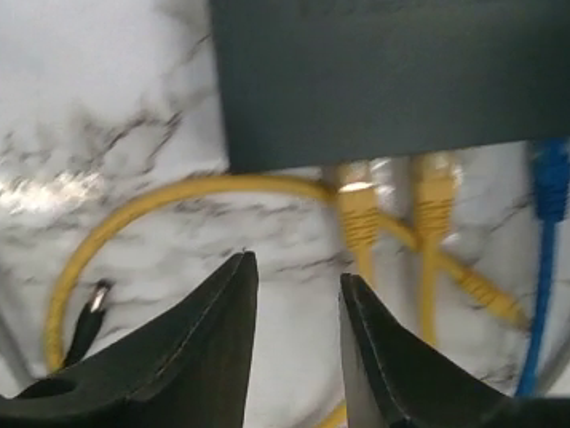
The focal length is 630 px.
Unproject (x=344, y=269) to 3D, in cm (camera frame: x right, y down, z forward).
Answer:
(2.2, 2.1, 23.4)

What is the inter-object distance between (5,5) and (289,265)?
0.125 meters

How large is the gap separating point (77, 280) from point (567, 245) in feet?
0.615

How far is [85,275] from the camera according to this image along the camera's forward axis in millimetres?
220

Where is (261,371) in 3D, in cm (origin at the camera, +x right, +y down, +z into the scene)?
(-0.9, 6.1, 24.5)

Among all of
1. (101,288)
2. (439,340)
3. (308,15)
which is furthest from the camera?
(439,340)

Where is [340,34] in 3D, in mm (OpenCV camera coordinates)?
(16, -51, 178)

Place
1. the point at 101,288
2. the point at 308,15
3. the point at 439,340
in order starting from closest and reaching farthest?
the point at 308,15 → the point at 101,288 → the point at 439,340

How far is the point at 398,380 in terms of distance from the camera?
0.279 feet

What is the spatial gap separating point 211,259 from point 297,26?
9.0 cm

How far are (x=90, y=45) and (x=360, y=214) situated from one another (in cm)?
10.0

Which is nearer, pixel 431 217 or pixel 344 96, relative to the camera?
pixel 344 96

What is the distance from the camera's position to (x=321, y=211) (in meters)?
0.225

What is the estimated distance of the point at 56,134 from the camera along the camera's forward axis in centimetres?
20.2

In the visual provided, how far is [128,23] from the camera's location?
0.193 m

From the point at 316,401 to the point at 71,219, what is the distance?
4.73 inches

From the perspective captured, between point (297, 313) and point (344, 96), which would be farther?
point (297, 313)

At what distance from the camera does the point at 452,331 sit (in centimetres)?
25.2

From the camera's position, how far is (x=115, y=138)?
0.672 ft

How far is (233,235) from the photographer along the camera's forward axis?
22.3cm

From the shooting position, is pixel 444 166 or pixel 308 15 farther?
pixel 444 166

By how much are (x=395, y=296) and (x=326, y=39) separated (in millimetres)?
108

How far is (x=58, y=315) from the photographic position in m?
0.220
